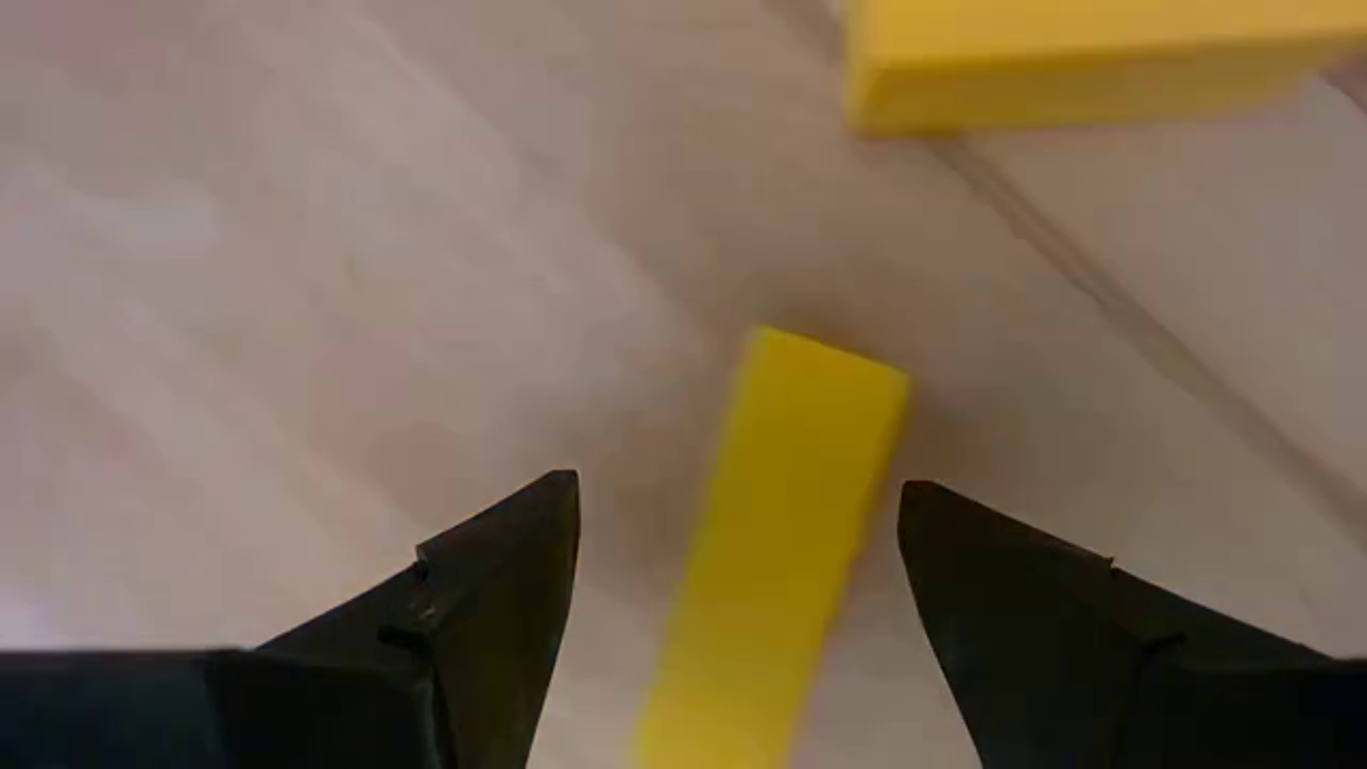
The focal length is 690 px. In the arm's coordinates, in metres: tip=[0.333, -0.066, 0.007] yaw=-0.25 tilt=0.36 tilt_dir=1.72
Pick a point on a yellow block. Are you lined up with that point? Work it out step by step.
Yellow block: pixel (780, 537)
Spot straight below the gripper: (753, 511)
Gap right in the picture: about 0.005 m
Gap up in the picture: about -0.004 m
Picture right, in the arm's axes = (cos(yaw), sin(yaw)) = (cos(-0.25), sin(-0.25)) = (0.969, -0.247)
Picture up, in the arm's axes = (-sin(yaw), cos(yaw)) = (0.247, 0.969)
Move = gap right * picture right + gap up * picture up = 0.005 * (0.969, -0.247) + (-0.004) * (0.247, 0.969) = (0.004, -0.005) m
New position = tip + move = (0.333, -0.066) + (0.004, -0.005) = (0.337, -0.071) m
Length of the move = sqrt(0.004^2 + (-0.005)^2) = 0.006 m
Lined up (within 0.02 m)? 0.006 < 0.02, so yes
